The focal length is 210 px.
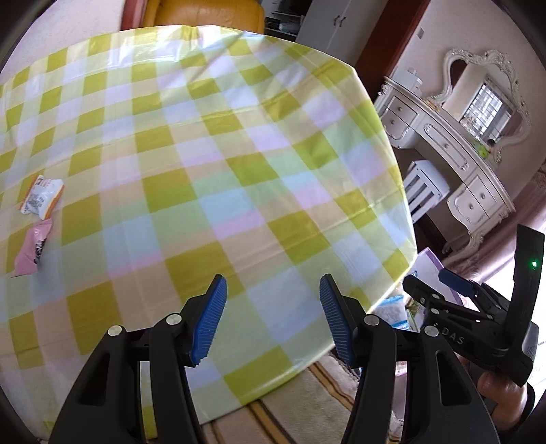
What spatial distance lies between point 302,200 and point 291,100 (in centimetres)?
19.9

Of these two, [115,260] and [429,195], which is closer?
[115,260]

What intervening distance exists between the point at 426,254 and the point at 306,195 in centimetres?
30.2

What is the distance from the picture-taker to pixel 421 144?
3.909ft

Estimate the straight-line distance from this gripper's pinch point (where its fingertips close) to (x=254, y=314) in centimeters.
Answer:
5.8

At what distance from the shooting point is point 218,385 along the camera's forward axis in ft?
0.41

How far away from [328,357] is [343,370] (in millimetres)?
24

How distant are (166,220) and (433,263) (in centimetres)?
47.7

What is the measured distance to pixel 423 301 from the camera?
5.58 inches

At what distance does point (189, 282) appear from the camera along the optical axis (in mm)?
167

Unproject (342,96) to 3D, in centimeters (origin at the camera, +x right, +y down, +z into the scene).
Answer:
(11.4, -21.7, 28.7)

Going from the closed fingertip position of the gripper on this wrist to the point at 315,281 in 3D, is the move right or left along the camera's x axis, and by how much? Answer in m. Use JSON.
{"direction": "right", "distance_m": 0.043}

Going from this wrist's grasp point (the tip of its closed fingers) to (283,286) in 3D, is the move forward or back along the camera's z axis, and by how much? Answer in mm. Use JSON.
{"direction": "forward", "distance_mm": 62}

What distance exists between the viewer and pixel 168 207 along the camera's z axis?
0.20 m

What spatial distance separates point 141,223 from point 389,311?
39.7 cm

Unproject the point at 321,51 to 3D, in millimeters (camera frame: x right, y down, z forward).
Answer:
(446, -1652, 1420)

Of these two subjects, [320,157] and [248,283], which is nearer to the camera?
[248,283]

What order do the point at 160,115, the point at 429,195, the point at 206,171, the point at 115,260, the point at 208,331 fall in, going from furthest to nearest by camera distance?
the point at 429,195, the point at 160,115, the point at 206,171, the point at 115,260, the point at 208,331

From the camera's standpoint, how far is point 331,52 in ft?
4.41

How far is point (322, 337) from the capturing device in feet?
0.57

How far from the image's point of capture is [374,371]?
0.157ft

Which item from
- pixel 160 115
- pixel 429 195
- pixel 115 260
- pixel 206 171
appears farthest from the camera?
pixel 429 195

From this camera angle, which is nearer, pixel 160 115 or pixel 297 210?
pixel 297 210

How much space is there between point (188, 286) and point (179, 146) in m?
0.20

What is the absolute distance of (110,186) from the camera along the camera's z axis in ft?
0.62

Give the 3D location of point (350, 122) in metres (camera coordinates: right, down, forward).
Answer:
(0.124, -0.169, 0.292)

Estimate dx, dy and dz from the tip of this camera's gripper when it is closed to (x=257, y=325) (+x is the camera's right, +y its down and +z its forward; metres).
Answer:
(-0.013, 0.048, 0.034)
